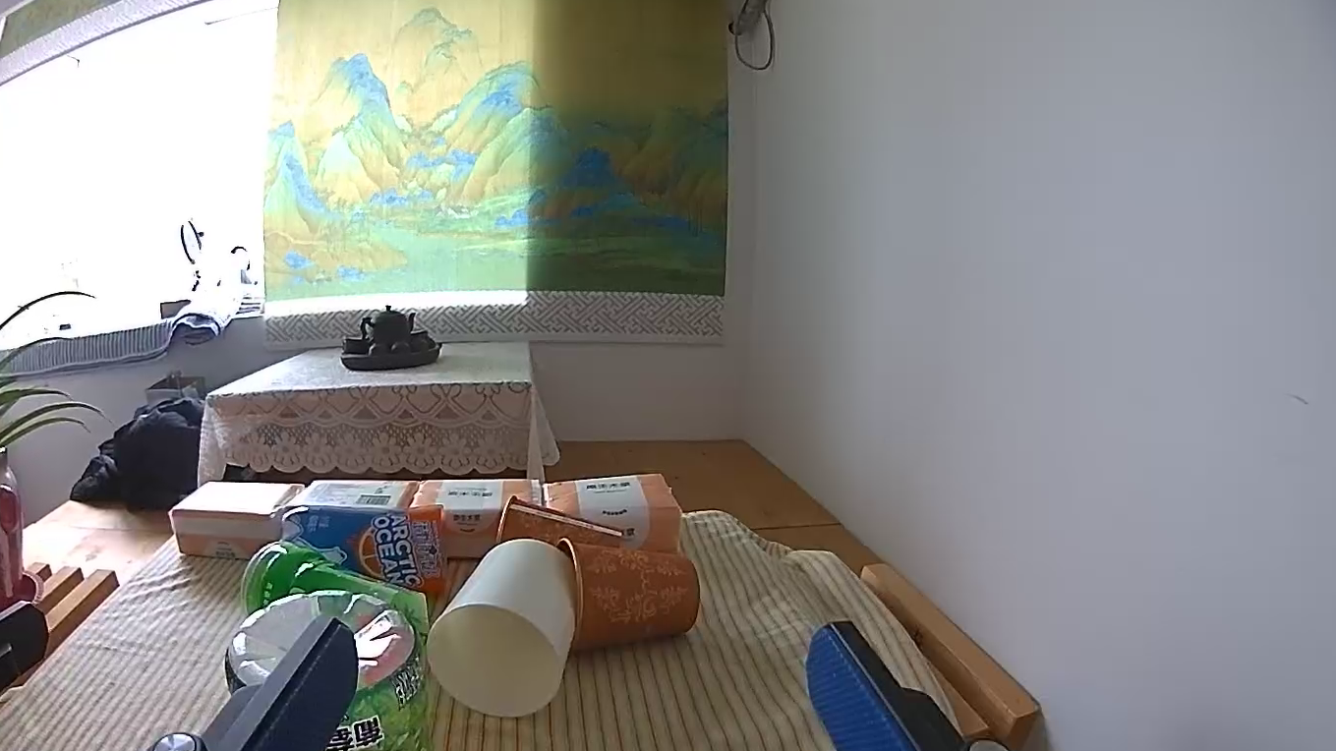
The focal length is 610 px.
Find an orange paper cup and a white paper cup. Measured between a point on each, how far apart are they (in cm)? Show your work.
Orange paper cup: at (634, 598), depth ≈ 35.8 cm
White paper cup: at (497, 646), depth ≈ 30.0 cm
Offset in the image plane ≈ 7.6 cm
Depth offset = 35.8 - 30.0 = 5.8 cm
Total distance = √(offset in the image plane² + depth offset²) = √(7.6² + 5.8²) = 9.6 cm
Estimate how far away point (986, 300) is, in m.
0.797
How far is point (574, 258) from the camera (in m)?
1.751
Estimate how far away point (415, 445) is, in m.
1.169
